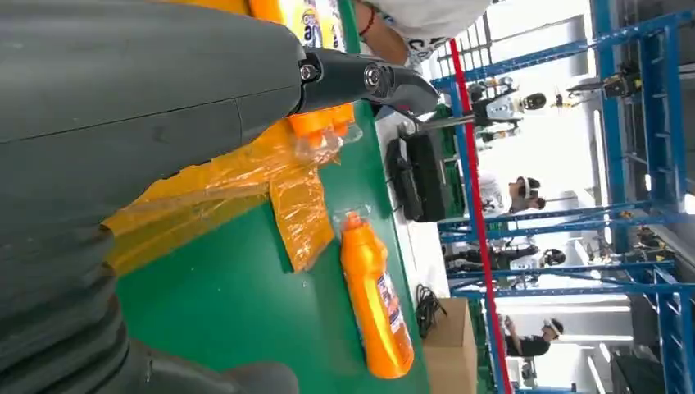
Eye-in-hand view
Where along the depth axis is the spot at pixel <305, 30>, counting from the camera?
39.0 cm.
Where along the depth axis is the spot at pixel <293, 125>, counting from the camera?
43.1 cm.
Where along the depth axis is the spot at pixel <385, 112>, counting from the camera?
86.2 cm.
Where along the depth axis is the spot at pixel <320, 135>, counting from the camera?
42.9 cm.
